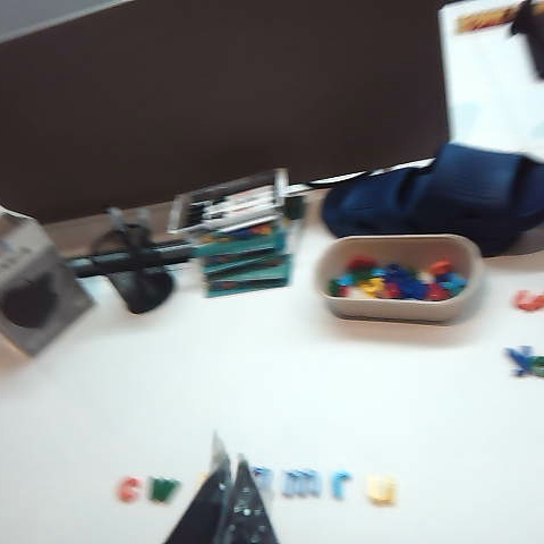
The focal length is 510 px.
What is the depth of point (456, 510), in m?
0.44
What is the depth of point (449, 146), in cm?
61.3
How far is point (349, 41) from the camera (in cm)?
66.2
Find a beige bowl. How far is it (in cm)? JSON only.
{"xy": [413, 249], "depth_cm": 63.4}
